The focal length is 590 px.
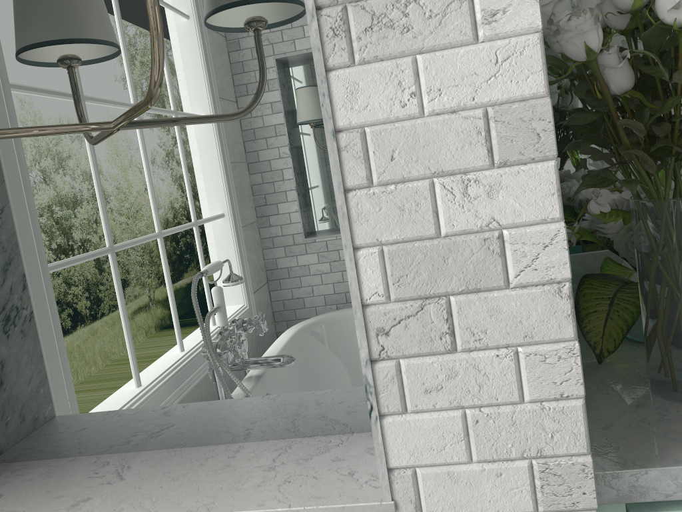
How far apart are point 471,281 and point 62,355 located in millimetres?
672

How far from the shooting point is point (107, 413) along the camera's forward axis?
95cm

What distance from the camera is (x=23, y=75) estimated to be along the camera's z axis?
0.89 metres

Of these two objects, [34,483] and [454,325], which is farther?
[34,483]

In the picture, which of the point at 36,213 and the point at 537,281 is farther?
the point at 36,213

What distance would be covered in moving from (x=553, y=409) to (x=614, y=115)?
398 millimetres

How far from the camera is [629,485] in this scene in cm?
73

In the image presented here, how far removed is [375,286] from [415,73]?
239 mm

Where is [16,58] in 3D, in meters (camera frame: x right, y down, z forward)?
(-0.49, -0.26, 0.89)

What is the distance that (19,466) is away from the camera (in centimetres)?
96

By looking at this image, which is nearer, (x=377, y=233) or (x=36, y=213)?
(x=377, y=233)

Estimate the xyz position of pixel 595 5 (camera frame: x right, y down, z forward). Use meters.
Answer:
(0.36, -0.32, 0.84)

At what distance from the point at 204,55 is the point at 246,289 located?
0.35 meters

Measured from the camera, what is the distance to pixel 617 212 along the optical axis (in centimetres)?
106

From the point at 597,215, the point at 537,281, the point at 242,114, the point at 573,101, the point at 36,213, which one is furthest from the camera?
the point at 573,101

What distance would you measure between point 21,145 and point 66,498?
53cm

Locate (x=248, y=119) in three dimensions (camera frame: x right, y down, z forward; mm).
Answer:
(-133, -162, 854)

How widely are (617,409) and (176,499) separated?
2.12 ft

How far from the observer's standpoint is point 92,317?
0.93 metres

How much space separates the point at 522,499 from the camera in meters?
0.68

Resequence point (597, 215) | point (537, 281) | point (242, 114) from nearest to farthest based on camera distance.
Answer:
point (537, 281) → point (242, 114) → point (597, 215)

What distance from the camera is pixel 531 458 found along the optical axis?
677 millimetres

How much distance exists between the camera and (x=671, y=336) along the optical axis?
87 centimetres
